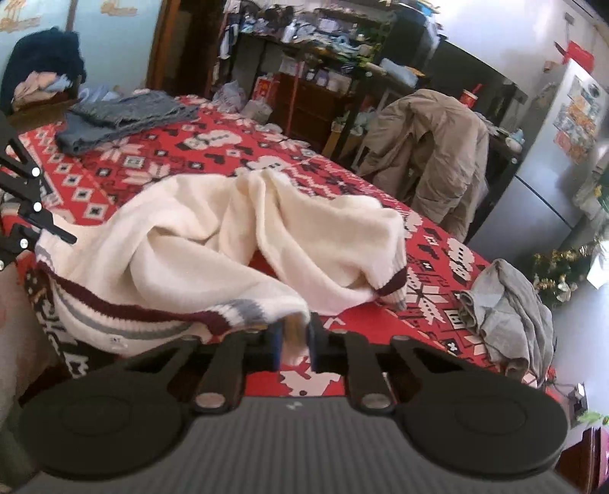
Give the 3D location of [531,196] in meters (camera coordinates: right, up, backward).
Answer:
(1.261, 0.284, -1.078)

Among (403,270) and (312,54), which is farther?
(312,54)

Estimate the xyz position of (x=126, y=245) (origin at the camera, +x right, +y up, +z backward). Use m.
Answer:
(-0.115, 0.003, -0.171)

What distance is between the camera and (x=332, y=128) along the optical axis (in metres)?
1.70

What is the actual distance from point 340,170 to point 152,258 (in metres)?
0.46

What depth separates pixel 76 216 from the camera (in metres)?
0.25

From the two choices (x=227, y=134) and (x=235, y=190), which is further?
(x=227, y=134)

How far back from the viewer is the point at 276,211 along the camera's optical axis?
0.811 ft

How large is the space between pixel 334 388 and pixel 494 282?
0.34 meters

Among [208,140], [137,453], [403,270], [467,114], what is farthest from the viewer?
[467,114]

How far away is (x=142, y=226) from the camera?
182mm

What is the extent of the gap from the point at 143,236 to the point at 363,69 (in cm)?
164.4

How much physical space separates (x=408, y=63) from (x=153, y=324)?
1.73 meters

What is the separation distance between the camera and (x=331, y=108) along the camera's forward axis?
1.65 metres

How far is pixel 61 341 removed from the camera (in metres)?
0.16

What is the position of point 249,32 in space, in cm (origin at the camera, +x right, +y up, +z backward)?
(-34.9, 172.2, -172.2)

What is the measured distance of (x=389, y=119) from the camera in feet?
3.32

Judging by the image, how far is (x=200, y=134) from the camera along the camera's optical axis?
19.22 inches

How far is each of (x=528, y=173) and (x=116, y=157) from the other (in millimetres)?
1659

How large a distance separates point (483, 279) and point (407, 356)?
1.367 ft

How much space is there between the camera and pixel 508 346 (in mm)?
272

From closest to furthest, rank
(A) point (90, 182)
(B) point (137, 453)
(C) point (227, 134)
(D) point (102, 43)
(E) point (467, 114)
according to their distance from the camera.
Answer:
(B) point (137, 453), (A) point (90, 182), (C) point (227, 134), (E) point (467, 114), (D) point (102, 43)

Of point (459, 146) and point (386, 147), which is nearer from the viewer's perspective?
point (459, 146)
